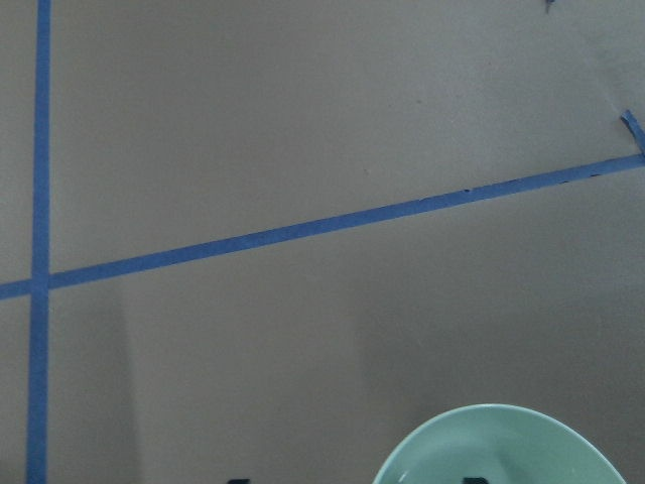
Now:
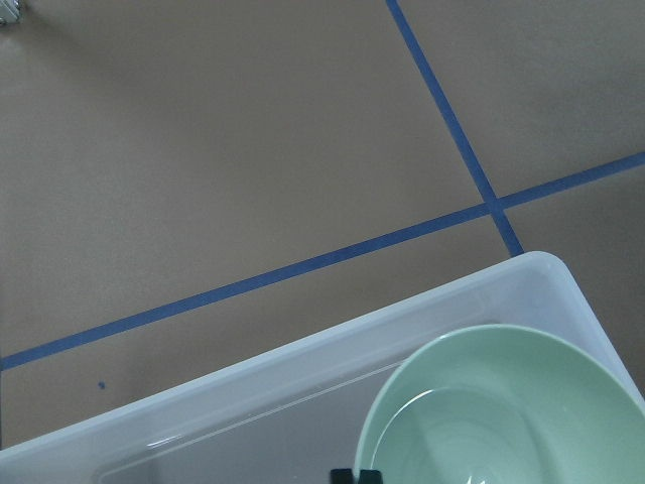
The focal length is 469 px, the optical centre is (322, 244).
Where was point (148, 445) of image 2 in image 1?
out of view
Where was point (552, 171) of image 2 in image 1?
[128, 247]
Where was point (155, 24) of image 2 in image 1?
out of view
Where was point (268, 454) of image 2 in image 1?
out of view
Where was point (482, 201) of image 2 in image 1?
[23, 277]
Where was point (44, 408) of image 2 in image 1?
out of view
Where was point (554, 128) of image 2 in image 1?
[155, 191]
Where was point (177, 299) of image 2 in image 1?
out of view
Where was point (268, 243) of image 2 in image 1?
out of view
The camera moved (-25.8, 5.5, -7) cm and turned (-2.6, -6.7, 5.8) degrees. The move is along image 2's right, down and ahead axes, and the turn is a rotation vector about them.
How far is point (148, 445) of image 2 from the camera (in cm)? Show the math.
Match in image 1: out of view, so can't triangulate
Depth ~ 31.6 cm
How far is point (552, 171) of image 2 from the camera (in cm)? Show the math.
Match in image 1: (128, 247)
Lens distortion: small
With the camera's turn undone = (128, 247) rotated by (2.6, 6.7, -5.8) degrees = (190, 242)
Disparity in x = 190 - 552 = -362 px
Pixels from centre = 190 - 322 = -132 px
Depth = (focal length * move right - pixels from centre * move ahead) / disparity = (469 * (-25.8) - (-132) * (-7)) / (-362) = (-12100.2 - 924) / (-362) = -13024.2 / (-362) = 36.0 cm
